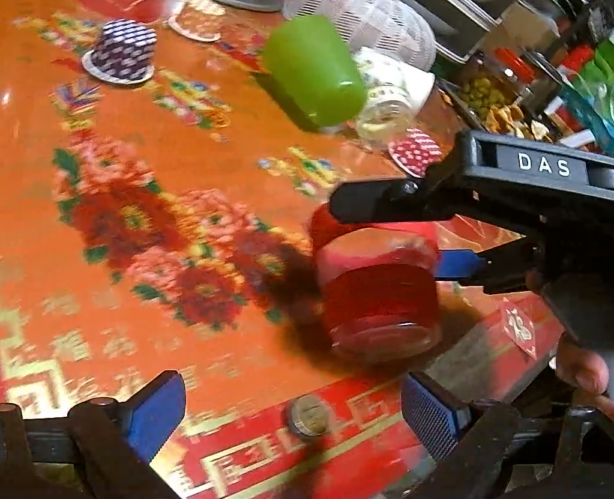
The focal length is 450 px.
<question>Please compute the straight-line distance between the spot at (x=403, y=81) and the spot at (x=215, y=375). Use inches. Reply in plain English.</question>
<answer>Around 12.5 in, point to point.</answer>
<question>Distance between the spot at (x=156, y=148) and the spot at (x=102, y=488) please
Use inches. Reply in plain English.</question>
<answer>The distance is about 8.5 in.</answer>
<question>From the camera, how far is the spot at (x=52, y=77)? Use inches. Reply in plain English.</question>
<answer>Looks like 9.3 in.</answer>
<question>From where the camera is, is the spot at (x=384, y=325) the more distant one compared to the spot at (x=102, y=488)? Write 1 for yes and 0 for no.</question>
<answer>1</answer>
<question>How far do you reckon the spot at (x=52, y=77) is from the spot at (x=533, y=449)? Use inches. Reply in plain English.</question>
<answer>Roughly 12.0 in in a straight line.</answer>
